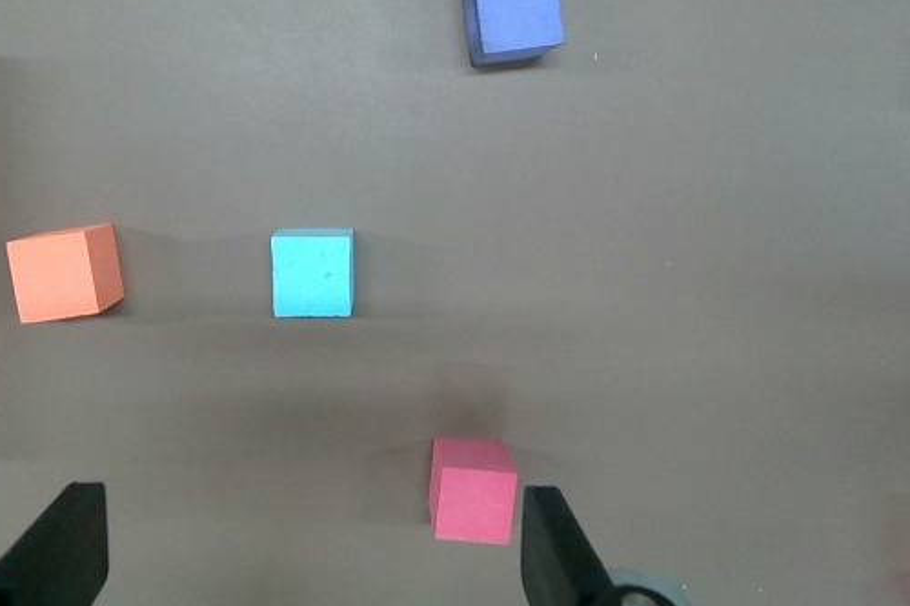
- the orange block - width (centimetres): 8.2
